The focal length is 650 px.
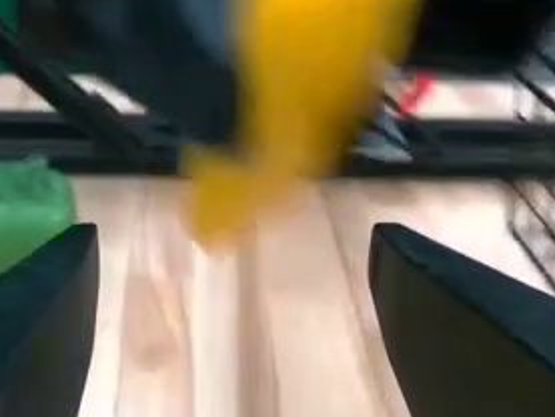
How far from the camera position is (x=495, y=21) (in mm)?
171

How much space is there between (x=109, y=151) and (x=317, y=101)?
453 mm

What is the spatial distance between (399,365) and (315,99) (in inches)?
2.02

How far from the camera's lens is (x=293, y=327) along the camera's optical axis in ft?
1.28

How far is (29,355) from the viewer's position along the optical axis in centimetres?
7.0

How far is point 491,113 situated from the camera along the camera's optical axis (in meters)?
0.64

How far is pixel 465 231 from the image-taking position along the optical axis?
1.603ft

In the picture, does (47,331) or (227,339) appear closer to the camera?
(47,331)

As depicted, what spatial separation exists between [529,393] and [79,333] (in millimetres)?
56

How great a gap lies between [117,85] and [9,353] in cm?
5.3

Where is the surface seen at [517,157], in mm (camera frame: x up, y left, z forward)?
(43, -191, 555)

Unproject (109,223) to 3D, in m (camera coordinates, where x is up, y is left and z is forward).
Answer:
(-0.011, 0.119, 0.454)

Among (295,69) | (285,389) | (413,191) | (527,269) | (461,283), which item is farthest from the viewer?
(413,191)

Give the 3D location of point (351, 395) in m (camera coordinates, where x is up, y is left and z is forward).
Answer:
(-0.096, -0.037, 0.357)

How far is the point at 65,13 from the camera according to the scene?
11.9 cm

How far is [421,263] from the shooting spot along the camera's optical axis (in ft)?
0.31

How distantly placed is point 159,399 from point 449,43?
242 millimetres

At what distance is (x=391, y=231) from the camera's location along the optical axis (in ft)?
0.35

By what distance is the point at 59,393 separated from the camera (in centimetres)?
8.2

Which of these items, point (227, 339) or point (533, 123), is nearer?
point (227, 339)

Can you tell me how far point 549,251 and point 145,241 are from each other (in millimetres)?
276

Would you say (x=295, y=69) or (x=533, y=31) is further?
(x=533, y=31)

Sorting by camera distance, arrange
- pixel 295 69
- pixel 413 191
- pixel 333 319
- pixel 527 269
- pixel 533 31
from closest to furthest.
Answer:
pixel 295 69, pixel 533 31, pixel 333 319, pixel 527 269, pixel 413 191
